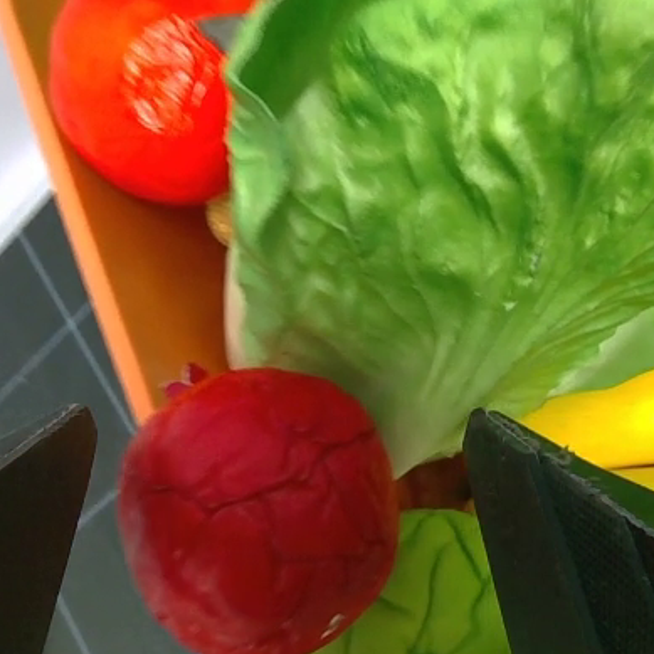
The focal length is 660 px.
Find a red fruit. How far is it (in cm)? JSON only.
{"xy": [258, 500], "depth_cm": 12.9}
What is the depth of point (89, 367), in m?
0.42
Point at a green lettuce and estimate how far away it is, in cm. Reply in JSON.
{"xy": [527, 168], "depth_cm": 11.5}
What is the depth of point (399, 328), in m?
0.15
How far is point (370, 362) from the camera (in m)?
0.16
